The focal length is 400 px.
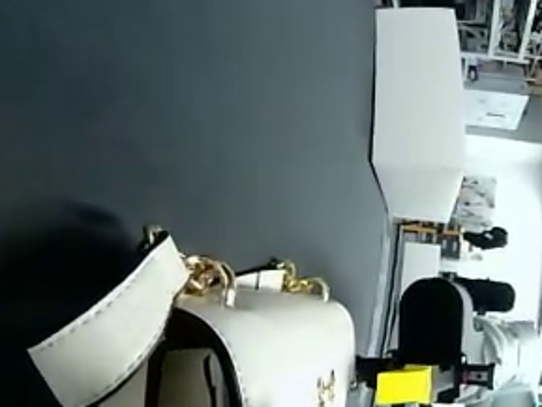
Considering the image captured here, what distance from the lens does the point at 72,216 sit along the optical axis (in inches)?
4.57

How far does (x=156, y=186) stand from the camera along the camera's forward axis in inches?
6.15

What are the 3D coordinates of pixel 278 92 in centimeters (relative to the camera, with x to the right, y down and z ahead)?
(0.5, -7.8, 27.1)

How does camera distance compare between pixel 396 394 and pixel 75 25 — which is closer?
pixel 75 25

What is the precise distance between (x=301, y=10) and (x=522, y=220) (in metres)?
5.766

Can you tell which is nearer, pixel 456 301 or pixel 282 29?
pixel 282 29

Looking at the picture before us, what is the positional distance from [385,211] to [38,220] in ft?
2.615

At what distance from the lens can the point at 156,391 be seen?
0.392ft

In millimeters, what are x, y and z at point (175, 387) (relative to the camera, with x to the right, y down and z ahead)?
(-32, 59, 117)

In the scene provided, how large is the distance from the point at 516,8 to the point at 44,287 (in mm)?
4236

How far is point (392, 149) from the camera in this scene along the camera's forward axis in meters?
0.604

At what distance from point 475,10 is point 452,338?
3.880 metres

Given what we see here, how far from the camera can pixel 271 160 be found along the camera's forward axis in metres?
0.263

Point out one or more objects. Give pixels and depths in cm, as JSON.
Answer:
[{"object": "bag", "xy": [250, 379], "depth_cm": 11.7}]

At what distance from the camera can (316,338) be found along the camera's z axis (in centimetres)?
19.3

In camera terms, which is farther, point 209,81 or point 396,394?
point 396,394

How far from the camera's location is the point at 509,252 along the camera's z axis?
15.887 feet

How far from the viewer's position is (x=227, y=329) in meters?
0.122
